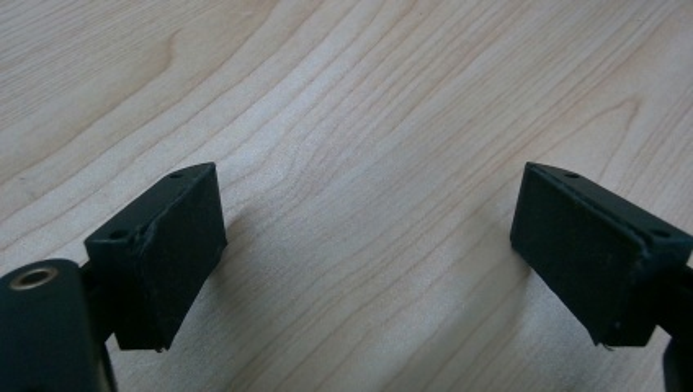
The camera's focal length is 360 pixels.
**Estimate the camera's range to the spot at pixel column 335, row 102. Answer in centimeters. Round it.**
Maybe 12 centimeters.

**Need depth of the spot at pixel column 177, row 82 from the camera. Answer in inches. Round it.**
Estimated at 5 inches.

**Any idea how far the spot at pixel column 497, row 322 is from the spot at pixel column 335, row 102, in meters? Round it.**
0.08 meters

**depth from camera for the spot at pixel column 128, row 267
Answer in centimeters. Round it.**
Roughly 6 centimeters.

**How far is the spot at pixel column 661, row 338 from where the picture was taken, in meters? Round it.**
Roughly 0.09 meters from the viewpoint.

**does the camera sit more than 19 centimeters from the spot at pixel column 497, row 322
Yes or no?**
no

